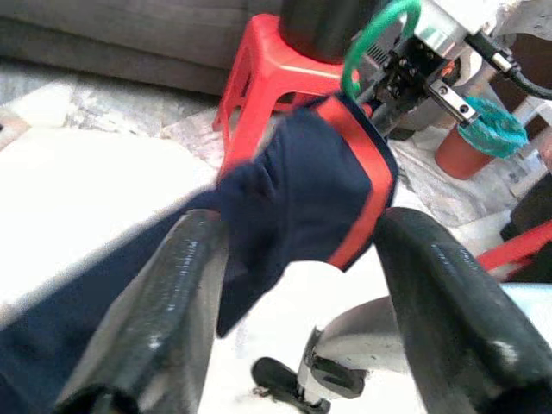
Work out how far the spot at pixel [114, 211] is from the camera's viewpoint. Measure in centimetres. Roughly 92.7 centimetres from the viewpoint.
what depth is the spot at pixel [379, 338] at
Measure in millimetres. About 381 millimetres from the camera.
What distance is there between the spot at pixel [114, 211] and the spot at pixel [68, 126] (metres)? Approximately 0.346 metres.
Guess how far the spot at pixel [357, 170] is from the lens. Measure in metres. I'd say 0.207 metres.
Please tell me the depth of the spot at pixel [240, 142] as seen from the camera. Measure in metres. 1.001 metres from the camera.
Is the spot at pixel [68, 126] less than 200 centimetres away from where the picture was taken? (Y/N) Y
